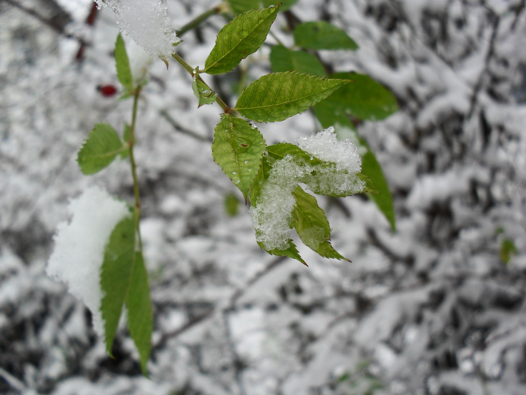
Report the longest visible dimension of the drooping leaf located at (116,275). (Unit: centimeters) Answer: I'd guess 3.9 cm.
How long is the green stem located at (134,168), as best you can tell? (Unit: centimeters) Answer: Around 4.8 cm, longest side.
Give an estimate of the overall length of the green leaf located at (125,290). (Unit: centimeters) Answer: About 4.4 cm.
